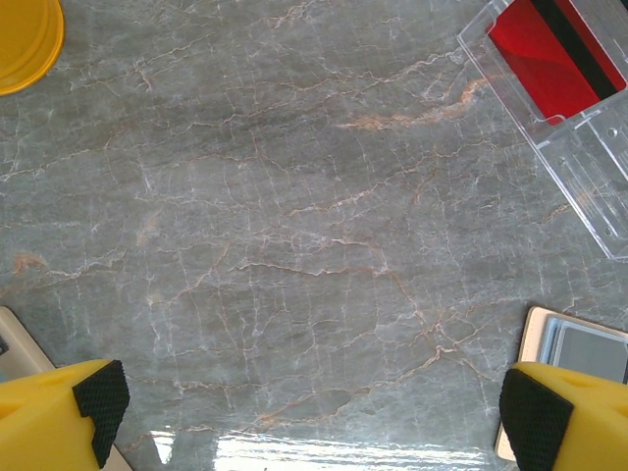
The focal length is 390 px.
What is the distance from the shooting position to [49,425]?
2.69 inches

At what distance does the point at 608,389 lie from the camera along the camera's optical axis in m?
0.074

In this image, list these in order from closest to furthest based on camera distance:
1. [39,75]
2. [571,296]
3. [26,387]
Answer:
[26,387] < [39,75] < [571,296]

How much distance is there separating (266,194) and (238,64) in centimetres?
9.1

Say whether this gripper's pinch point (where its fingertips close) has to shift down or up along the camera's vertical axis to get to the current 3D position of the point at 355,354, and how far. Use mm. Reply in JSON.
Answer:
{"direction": "down", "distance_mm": 44}

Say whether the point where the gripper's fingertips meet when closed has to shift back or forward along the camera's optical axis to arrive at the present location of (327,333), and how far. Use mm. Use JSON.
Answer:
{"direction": "forward", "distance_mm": 161}

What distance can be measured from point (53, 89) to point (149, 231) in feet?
0.365

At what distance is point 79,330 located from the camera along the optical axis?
0.240 meters

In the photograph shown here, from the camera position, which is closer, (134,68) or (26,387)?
(26,387)

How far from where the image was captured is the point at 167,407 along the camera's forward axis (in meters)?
0.242

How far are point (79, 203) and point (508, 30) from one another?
0.310 meters

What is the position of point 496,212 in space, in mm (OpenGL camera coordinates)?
(132, 17, -272)

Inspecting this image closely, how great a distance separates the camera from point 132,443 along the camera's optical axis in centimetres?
23.8

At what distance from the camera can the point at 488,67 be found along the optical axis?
0.279 meters

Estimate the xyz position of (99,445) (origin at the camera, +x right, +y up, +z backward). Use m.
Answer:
(-0.046, -0.046, -0.084)

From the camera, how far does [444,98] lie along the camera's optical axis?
10.78 inches

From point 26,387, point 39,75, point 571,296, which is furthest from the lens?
point 571,296

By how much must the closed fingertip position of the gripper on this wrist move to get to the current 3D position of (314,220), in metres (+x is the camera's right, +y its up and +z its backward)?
(0.002, 0.045, -0.165)

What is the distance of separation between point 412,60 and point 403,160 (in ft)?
0.241

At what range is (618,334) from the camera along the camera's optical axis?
0.887 feet

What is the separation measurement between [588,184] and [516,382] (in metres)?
0.258

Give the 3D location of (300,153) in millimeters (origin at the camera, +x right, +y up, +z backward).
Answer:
(-6, 56, -261)

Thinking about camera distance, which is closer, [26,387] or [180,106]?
[26,387]

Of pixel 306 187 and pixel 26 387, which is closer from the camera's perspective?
pixel 26 387

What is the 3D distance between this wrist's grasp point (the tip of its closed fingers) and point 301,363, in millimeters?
165

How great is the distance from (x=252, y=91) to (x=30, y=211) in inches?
6.36

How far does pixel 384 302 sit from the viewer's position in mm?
260
